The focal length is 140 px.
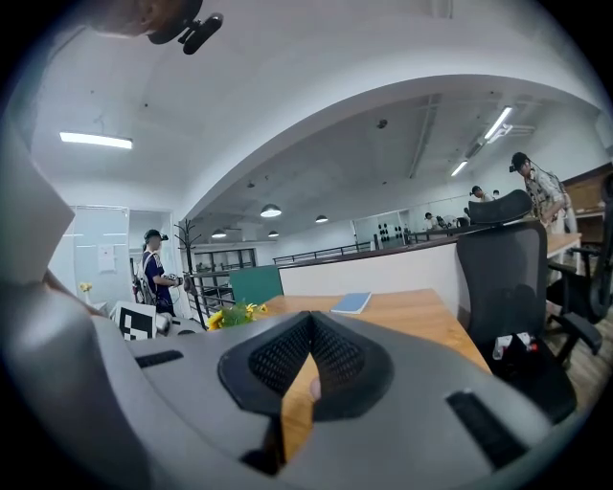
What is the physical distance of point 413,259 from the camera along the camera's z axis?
64.5 cm

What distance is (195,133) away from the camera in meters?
1.988

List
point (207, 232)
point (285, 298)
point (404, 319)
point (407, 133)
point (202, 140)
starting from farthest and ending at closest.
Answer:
point (207, 232), point (407, 133), point (202, 140), point (285, 298), point (404, 319)

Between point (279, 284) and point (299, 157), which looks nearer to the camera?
point (279, 284)

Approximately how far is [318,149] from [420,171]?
153.84 inches

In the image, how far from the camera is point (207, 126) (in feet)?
6.217

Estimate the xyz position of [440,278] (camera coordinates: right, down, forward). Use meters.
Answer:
(0.662, 0.194, 0.577)

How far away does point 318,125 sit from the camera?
1052 mm

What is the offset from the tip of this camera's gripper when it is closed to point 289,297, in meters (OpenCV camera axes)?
(-0.137, 0.343, 0.864)

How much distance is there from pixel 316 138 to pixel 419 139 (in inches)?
104.96

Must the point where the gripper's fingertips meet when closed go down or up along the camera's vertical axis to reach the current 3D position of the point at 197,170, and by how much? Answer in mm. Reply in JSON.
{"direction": "up", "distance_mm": 1287}

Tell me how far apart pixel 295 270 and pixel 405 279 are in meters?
0.676

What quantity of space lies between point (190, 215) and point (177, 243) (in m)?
0.643

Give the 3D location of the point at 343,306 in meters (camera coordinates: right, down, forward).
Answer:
(0.160, 0.318, 0.652)

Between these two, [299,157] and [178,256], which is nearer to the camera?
[178,256]

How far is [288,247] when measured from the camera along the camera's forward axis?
569.8cm

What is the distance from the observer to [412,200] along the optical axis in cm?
430.2

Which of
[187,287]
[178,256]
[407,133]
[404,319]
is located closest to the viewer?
[404,319]

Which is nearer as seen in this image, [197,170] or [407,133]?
[197,170]

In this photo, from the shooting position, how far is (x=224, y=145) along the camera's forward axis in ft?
5.127

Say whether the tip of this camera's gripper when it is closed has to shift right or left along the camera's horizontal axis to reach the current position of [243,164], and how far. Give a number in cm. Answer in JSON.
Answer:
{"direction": "left", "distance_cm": 72.0}

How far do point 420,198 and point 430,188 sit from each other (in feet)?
1.884

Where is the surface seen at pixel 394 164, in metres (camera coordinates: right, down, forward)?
(2.629, -2.413, 3.841)

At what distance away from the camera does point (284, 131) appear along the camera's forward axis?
1.072 m

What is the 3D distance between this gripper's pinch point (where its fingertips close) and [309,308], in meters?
0.685

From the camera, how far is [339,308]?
0.643m

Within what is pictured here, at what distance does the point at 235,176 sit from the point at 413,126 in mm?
3793
